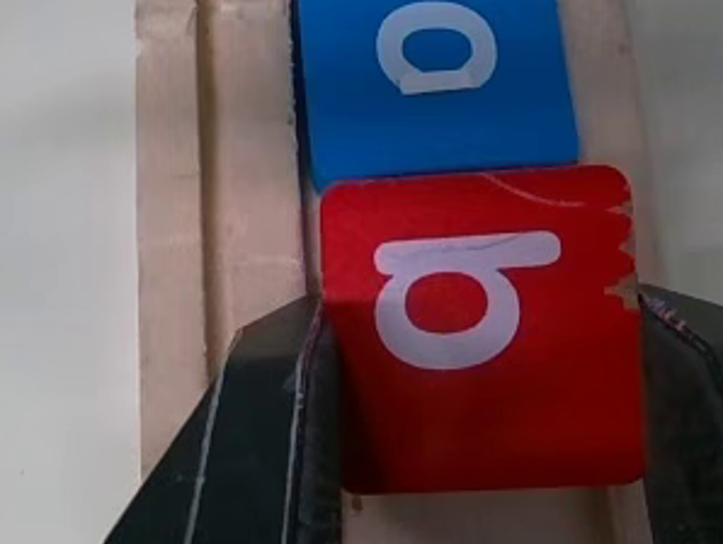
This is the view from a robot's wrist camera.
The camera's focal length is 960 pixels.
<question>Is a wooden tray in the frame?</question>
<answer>Yes</answer>
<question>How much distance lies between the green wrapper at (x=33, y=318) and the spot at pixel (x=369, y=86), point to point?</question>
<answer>Not in frame</answer>
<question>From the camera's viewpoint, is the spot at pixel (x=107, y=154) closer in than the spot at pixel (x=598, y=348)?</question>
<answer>No</answer>
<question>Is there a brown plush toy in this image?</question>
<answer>No</answer>
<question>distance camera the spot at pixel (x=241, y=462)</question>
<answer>6.9 centimeters</answer>
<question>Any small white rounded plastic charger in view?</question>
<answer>No</answer>
